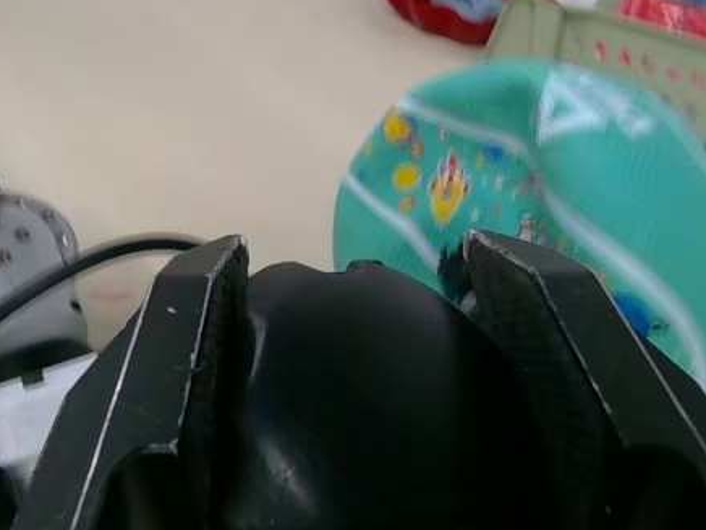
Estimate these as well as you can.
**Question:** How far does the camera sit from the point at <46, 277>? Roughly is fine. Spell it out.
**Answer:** twenty centimetres

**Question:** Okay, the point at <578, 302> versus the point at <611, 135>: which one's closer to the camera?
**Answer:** the point at <578, 302>

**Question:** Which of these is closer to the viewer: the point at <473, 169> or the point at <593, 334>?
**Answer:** the point at <593, 334>

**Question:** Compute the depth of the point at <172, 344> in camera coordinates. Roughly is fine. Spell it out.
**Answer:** seven centimetres

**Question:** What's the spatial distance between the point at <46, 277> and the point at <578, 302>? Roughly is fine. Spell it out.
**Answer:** eighteen centimetres

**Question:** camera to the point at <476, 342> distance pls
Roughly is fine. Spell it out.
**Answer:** eight centimetres

